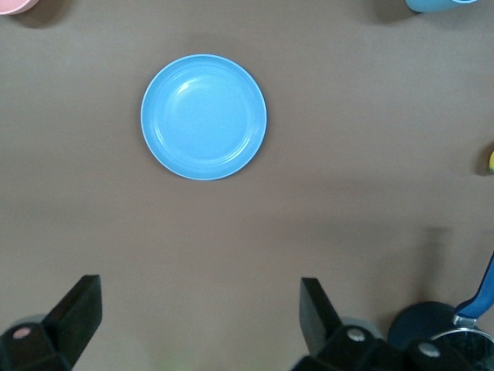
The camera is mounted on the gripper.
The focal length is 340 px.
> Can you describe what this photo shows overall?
A round blue plate sits on a plain greyish-beige surface, seen from above. Two dark gripper fingers reach in from the bottom, and a utensil with a blue handle is partly visible at the lower right. Bits of a pink object, another blue object and something yellow show at the edges.
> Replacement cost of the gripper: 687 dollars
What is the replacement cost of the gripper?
The replacement cost of the gripper is 687 dollars.
> Is the blue plate at x=203, y=116 right of the gripper or left of it?
From what I can see, left.
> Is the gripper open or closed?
The gripper is open, with a wide gap between its two fingers.
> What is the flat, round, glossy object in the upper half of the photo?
It is a plate.
